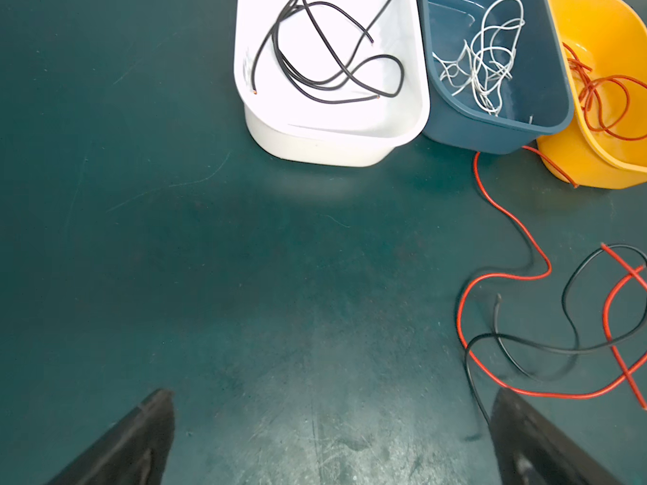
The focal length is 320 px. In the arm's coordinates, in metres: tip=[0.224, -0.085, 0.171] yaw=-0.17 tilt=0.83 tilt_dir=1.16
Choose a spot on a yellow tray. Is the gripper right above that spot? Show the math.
Yellow tray: pixel (632, 174)
Where the gripper would land: (271, 374)
Gap right in the picture ~ 0.365 m
Gap up in the picture ~ 0.178 m
Picture right, in the arm's axes = (cos(yaw), sin(yaw)) = (cos(-0.17), sin(-0.17)) = (0.986, -0.169)
Picture up, in the arm's axes = (-sin(yaw), cos(yaw)) = (0.169, 0.986)
Move = gap right * picture right + gap up * picture up = 0.365 * (0.986, -0.169) + 0.178 * (0.169, 0.986) = (0.390, 0.114) m
Target = tip + move = (0.224, -0.085) + (0.390, 0.114) = (0.614, 0.029) m
Length of the move = sqrt(0.390**2 + 0.114**2) = 0.406 m
Lined up (within 0.02 m)? 0.406 >= 0.02, so no
